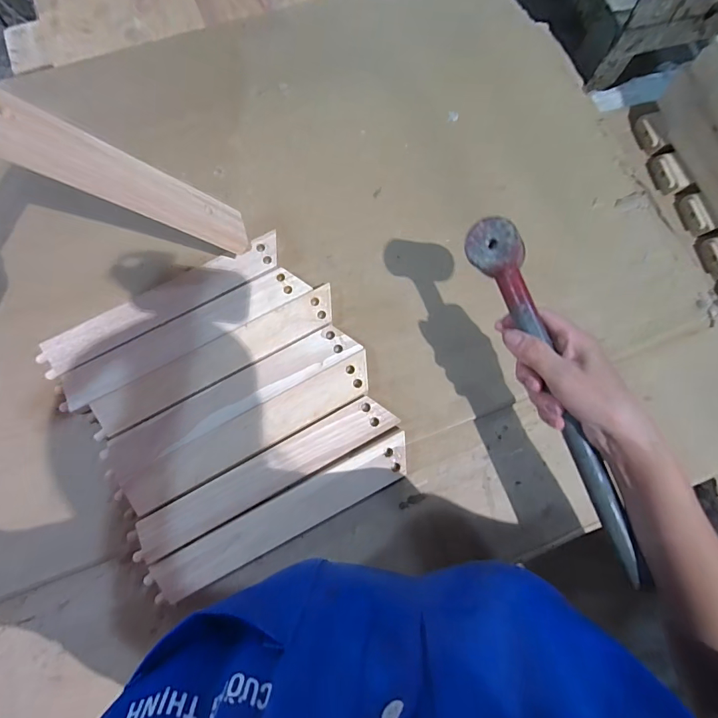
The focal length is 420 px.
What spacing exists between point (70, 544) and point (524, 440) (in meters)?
0.489

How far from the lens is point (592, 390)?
31.0 cm

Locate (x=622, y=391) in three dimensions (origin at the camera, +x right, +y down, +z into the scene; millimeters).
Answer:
(192, 23, 308)

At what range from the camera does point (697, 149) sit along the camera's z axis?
0.595 metres

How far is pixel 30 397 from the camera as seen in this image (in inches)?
18.17

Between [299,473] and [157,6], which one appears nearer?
[299,473]

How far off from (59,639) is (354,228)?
53.5 cm

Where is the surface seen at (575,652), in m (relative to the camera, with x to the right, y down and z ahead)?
(0.108, 0.147, 0.212)

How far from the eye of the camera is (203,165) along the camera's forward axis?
52.5 cm

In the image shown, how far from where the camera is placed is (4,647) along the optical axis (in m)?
0.411

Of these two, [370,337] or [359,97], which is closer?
[370,337]

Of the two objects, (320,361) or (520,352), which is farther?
(320,361)

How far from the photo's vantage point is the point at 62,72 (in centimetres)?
58.4

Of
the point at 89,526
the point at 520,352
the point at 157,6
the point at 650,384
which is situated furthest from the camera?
the point at 157,6

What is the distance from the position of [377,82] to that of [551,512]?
57.3cm

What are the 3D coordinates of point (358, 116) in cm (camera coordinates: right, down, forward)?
(0.0, -31.6, 55.1)

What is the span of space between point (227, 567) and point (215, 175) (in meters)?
0.450

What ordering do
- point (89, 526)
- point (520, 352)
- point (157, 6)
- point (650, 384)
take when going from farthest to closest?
point (157, 6) → point (650, 384) → point (89, 526) → point (520, 352)

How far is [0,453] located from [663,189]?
0.927 m

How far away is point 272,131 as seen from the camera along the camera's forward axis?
546 millimetres

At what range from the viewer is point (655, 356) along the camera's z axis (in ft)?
1.591

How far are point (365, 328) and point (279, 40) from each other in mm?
421

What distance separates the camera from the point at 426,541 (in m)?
0.443
